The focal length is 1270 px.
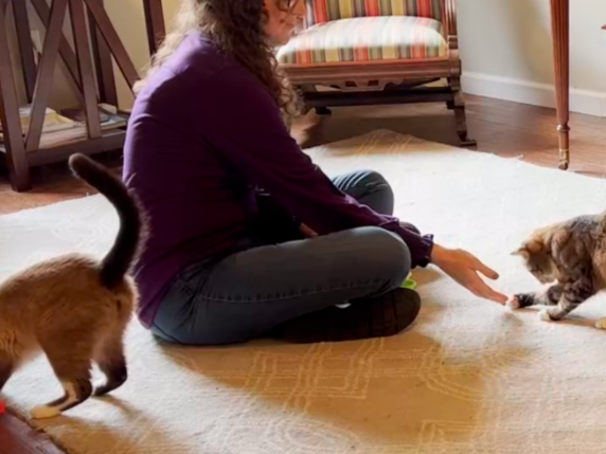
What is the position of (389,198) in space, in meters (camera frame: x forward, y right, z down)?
(3.03, 0.21, -0.07)

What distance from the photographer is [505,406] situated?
231 centimetres

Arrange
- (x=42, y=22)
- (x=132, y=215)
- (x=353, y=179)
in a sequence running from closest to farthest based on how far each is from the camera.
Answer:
(x=132, y=215), (x=353, y=179), (x=42, y=22)

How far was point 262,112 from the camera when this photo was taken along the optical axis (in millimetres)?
2487

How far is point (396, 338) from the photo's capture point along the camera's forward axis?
8.76 ft

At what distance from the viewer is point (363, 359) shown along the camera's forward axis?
2.57 meters

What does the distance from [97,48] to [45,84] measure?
611 mm

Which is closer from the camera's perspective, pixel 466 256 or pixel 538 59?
pixel 466 256

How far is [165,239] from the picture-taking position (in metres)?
2.59

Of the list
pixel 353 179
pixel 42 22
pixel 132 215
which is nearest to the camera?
pixel 132 215

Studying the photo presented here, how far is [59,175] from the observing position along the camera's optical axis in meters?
4.43

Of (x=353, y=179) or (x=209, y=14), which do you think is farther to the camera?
(x=353, y=179)

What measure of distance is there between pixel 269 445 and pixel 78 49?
2446mm

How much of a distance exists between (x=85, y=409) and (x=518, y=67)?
3044 millimetres

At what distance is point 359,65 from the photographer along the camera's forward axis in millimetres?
4273

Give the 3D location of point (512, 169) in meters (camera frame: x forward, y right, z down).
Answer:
(3.92, 0.65, -0.18)

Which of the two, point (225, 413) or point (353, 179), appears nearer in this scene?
point (225, 413)

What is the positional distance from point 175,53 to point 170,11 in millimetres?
2502

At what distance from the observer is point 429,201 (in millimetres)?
3649

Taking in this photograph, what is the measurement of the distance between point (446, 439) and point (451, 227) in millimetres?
1275

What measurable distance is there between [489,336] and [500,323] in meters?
0.08

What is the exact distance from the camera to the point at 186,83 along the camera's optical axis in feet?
8.22

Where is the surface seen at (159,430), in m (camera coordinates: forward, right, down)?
(2.34, -0.26, 0.37)
